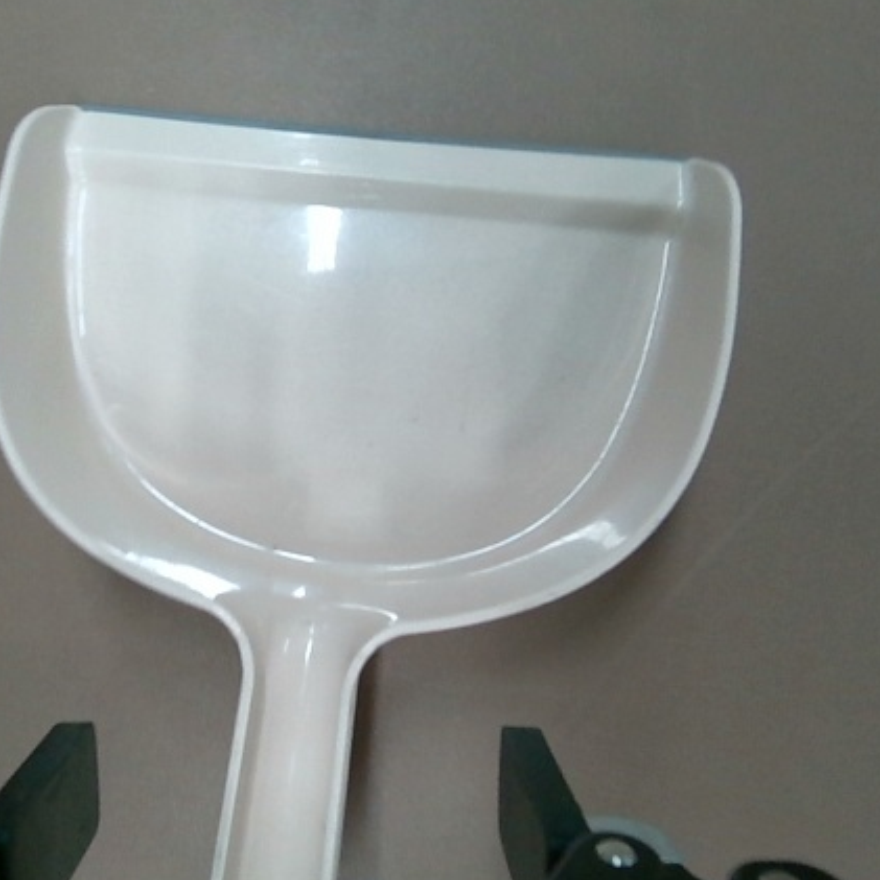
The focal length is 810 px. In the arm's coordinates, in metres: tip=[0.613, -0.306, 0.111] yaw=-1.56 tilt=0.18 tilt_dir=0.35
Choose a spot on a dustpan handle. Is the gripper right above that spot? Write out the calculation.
Dustpan handle: pixel (295, 772)
Where the gripper would land: (322, 722)
Error right in the picture ~ -0.007 m
Error up in the picture ~ -0.013 m
Picture right, in the arm's axes = (cos(yaw), sin(yaw)) = (cos(-1.56), sin(-1.56)) = (0.011, -1.000)
Picture up, in the arm's axes = (-sin(yaw), cos(yaw)) = (1.000, 0.011)
Move = error right * picture right + error up * picture up = -0.007 * (0.011, -1.000) + (-0.013) * (1.000, 0.011) = (-0.013, 0.007) m
New position = tip + move = (0.613, -0.306) + (-0.013, 0.007) = (0.600, -0.299) m
Length of the move = sqrt((-0.013)**2 + 0.007**2) = 0.015 m
Lined up (within 0.02 m)? 0.015 < 0.02, so yes
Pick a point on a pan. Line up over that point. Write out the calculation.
Pan: pixel (364, 364)
Where the gripper would land: (322, 722)
Error right in the picture ~ 0.011 m
Error up in the picture ~ 0.109 m
Picture right, in the arm's axes = (cos(yaw), sin(yaw)) = (cos(-1.56), sin(-1.56)) = (0.011, -1.000)
Picture up, in the arm's axes = (-sin(yaw), cos(yaw)) = (1.000, 0.011)
Move = error right * picture right + error up * picture up = 0.011 * (0.011, -1.000) + 0.109 * (1.000, 0.011) = (0.109, -0.010) m
New position = tip + move = (0.613, -0.306) + (0.109, -0.010) = (0.722, -0.316) m
Length of the move = sqrt(0.109**2 + (-0.010)**2) = 0.109 m
Lined up before the move (within 0.02 m)? 0.109 >= 0.02, so no
